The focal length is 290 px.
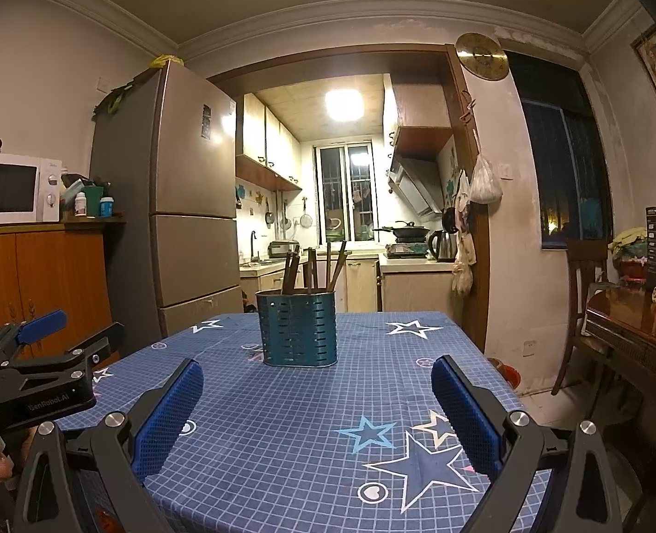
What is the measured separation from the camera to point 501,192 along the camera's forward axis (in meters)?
1.25

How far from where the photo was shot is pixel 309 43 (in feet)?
4.47

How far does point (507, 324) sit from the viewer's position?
1322mm

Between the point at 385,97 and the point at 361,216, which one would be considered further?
the point at 361,216

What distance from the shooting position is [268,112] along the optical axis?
8.014 ft

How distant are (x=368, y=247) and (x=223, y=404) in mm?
3292

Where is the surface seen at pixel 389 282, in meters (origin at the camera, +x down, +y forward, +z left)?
(0.093, 1.694, -0.371)

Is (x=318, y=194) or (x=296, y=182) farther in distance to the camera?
(x=318, y=194)

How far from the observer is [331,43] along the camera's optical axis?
134.1 centimetres

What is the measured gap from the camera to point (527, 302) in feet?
4.24

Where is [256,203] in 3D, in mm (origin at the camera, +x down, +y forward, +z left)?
(-716, 3111, 800)

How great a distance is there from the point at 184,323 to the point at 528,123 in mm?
2088

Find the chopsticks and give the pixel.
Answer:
(313, 270)

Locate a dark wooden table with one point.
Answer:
(641,326)

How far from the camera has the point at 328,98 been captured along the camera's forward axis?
2.39 meters

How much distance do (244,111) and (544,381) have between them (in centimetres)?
288.7

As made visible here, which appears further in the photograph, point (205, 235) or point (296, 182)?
point (296, 182)

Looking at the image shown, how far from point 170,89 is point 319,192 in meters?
2.90

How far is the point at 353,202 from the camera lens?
12.105 ft
